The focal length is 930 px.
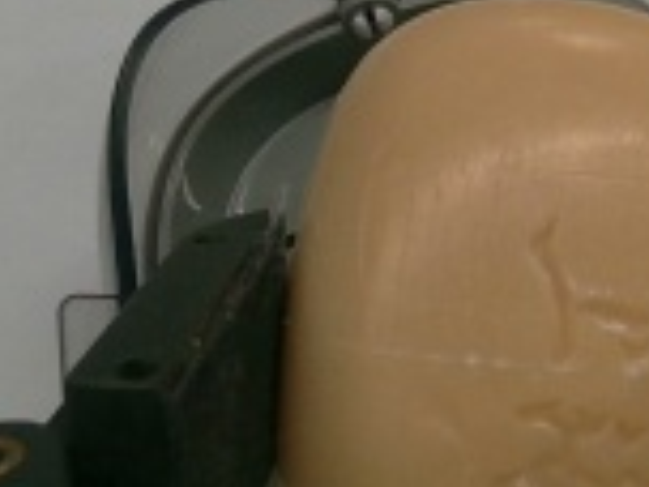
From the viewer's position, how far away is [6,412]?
0.525 feet

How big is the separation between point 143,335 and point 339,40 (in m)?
0.063

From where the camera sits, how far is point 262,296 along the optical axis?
0.086m

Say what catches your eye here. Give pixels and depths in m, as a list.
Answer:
- tan soap bar (544, 369): 0.078 m
- soap dish (194, 74): 0.121 m

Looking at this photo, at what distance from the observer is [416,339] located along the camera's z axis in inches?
3.17

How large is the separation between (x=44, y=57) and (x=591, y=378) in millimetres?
149

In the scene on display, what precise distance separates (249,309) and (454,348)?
1.8cm

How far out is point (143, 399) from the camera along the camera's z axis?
0.221ft

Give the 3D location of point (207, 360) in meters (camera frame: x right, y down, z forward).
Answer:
(-0.009, 0.009, 0.073)

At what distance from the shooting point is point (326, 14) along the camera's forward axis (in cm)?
12.3

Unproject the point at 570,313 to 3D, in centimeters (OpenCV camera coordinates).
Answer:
(2.1, 0.6, 7.8)

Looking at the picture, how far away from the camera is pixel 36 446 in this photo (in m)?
0.070

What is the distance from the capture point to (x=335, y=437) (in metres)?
0.082

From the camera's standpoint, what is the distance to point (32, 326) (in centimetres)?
16.7
